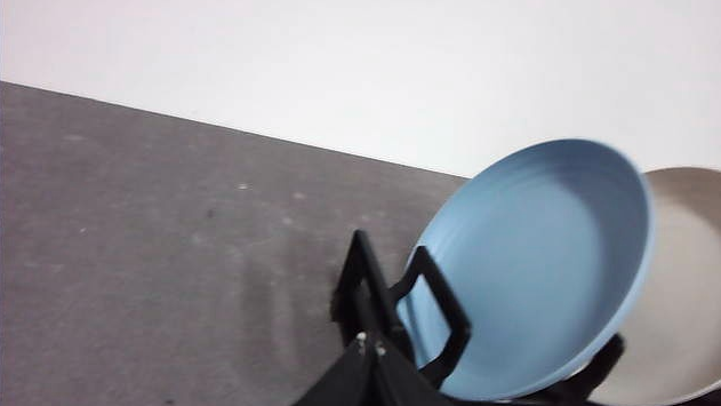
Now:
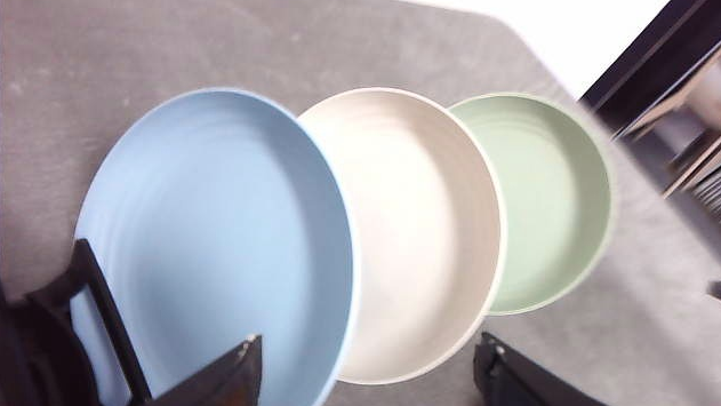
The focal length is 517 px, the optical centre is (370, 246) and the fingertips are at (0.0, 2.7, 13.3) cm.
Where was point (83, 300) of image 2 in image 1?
[418, 287]
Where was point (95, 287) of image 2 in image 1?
[429, 274]
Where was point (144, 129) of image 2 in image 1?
[467, 190]
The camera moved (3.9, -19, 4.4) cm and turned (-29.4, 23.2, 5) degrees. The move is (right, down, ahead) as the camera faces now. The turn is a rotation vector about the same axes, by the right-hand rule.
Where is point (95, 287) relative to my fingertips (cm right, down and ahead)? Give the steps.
Same point in image 1: (429, 274)
Lens distortion: small
Without the rotation = (429, 274) rotated by (29.4, -23.2, -5) degrees = (193, -14)
Parallax in y = -14 - 287 = -301 px
Pixels from centre = -14 - 246 = -260 px
Depth = (focal length * move down - pixels from centre * move ahead) / parallax = (517 * (-19) - (-260) * 4.4) / (-301) = (-9823 - (-1144)) / (-301) = -8679 / (-301) = 28.8 cm
Right of the camera = (x - centre x) * depth / focal length = (95 - 370) * 28.8 / 517 = -15.3 cm
Down from the camera = (y - centre y) * depth / focal length = (287 - 246) * 28.8 / 517 = 2.3 cm
From the fingertips = (right, down, depth) - fingertips = (-15.3, 2.3, 28.8) - (0.0, 2.7, 13.3) = (-15.3, -0.4, 15.5) cm
Is that point where the fingertips would close? no
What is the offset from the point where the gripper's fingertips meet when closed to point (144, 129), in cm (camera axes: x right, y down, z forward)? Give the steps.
Same point in image 1: (467, 190)
Lens distortion: small
Without the rotation = (467, 190) rotated by (29.4, -23.2, -5) degrees = (227, -131)
Parallax in y = -131 - 129 = -260 px
Pixels from centre = -131 - 246 = -377 px
Depth = (focal length * move down - pixels from centre * move ahead) / parallax = (517 * (-19) - (-377) * 4.4) / (-260) = (-9823 - (-1658.8)) / (-260) = -8164.2 / (-260) = 31.4 cm
Right of the camera ≈ -13.6 cm
Down from the camera ≈ -7.0 cm
From the fingertips = (right, down, depth) - fingertips = (-13.6, -7.0, 31.4) - (0.0, 2.7, 13.3) = (-13.6, -9.7, 18.1) cm
Is that point where the fingertips would close? no
